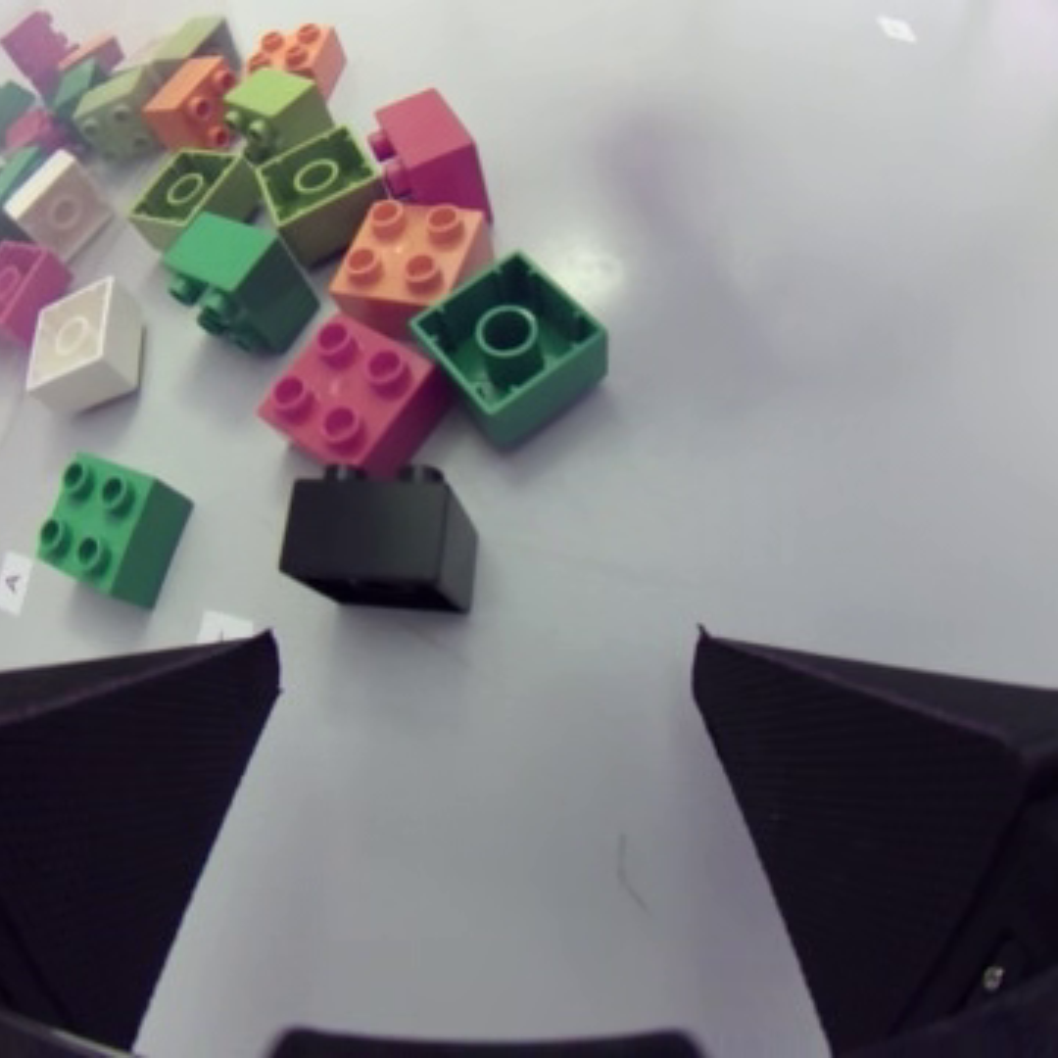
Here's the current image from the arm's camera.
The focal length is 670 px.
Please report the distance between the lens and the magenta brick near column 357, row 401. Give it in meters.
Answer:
It's about 0.145 meters away.
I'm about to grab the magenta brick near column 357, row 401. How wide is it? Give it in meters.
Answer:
I'd estimate 0.036 meters.
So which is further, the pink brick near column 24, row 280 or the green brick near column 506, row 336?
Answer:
The pink brick, it's more distant.
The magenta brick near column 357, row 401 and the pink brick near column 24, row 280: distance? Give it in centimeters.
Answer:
13.8 centimeters or so.
